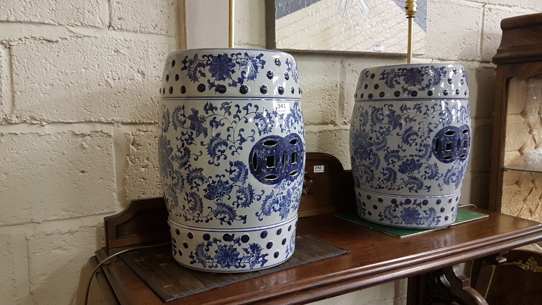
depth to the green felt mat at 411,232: 1.43 metres
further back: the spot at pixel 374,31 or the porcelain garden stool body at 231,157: the spot at pixel 374,31
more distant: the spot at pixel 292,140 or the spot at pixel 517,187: the spot at pixel 517,187
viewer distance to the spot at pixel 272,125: 1.15 metres
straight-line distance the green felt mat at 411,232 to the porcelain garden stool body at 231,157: 0.54 metres
